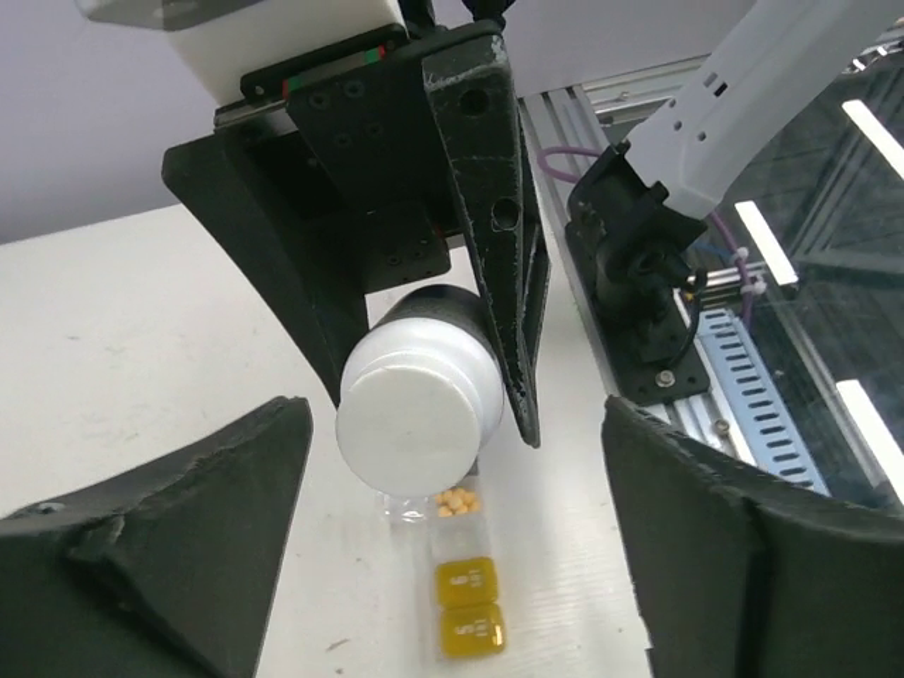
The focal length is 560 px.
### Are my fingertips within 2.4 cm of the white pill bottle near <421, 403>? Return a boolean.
True

